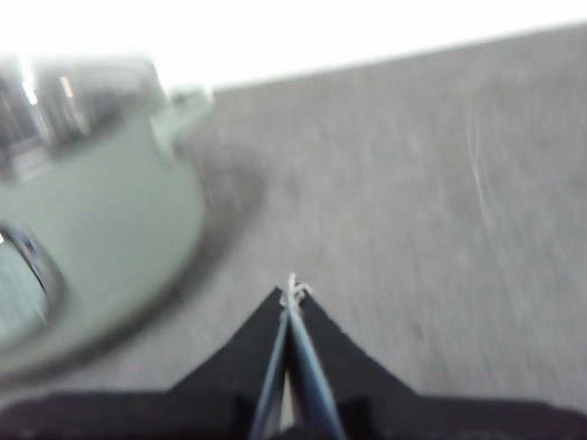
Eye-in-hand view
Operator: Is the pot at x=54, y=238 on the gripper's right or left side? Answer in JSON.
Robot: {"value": "left"}
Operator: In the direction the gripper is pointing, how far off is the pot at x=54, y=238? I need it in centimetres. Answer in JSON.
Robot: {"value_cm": 13.4}
